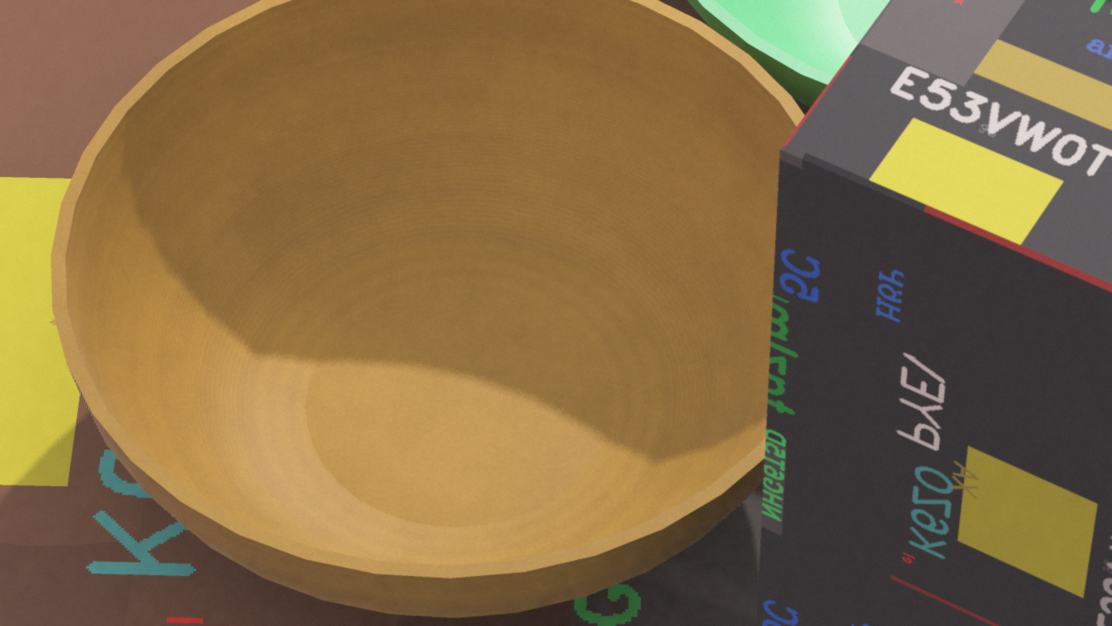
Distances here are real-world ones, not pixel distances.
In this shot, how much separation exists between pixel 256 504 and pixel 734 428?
0.100m

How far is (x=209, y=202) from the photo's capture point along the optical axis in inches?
36.16

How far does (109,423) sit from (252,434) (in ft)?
0.211

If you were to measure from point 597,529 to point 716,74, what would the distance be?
0.335ft

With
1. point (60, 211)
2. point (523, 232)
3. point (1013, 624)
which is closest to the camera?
point (1013, 624)

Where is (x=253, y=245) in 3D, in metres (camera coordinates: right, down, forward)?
(-0.065, -0.015, 0.924)

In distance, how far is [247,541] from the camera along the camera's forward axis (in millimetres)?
826

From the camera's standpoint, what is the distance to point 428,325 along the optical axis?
92.3 cm

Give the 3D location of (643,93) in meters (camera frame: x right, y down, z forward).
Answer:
(0.019, -0.048, 0.924)

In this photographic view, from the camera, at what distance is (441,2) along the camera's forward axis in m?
0.925

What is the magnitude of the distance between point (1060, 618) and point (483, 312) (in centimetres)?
23.4

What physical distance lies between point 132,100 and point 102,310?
0.045m

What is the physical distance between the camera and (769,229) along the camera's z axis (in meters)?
0.905

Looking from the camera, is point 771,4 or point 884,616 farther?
point 771,4

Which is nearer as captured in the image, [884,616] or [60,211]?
[884,616]

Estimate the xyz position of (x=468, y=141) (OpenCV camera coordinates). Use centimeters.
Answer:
(-1.9, -3.8, 93.7)

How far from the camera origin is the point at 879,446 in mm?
714

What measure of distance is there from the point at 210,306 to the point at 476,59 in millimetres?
80

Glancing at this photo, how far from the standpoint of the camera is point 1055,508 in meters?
0.699

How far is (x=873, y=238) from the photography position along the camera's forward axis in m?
0.675

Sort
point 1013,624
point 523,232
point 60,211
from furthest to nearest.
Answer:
1. point 523,232
2. point 60,211
3. point 1013,624

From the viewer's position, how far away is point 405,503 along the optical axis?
2.928ft
